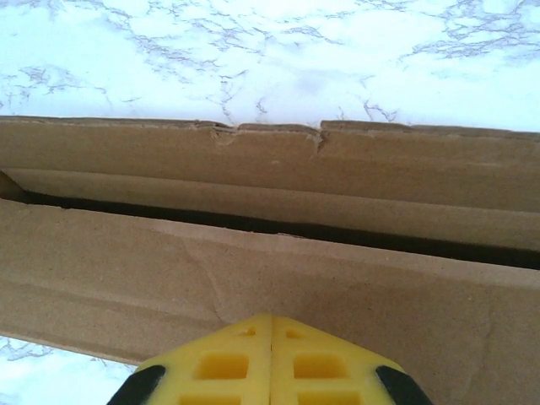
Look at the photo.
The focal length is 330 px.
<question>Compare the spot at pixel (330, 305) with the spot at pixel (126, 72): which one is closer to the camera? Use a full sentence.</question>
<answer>Of the spot at pixel (330, 305) and the spot at pixel (126, 72), the one in front from the camera's view is the spot at pixel (330, 305).</answer>
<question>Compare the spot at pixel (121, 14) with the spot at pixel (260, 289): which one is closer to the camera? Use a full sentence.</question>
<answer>Of the spot at pixel (121, 14) and the spot at pixel (260, 289), the one in front from the camera's view is the spot at pixel (260, 289).</answer>
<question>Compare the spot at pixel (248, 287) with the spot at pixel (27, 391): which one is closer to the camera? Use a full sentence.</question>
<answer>Of the spot at pixel (248, 287) and the spot at pixel (27, 391), the one in front from the camera's view is the spot at pixel (248, 287).</answer>
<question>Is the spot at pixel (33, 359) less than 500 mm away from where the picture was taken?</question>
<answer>Yes</answer>
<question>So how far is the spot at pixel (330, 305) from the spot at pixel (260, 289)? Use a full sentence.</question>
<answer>The actual distance between the spot at pixel (330, 305) and the spot at pixel (260, 289) is close to 22 mm.</answer>
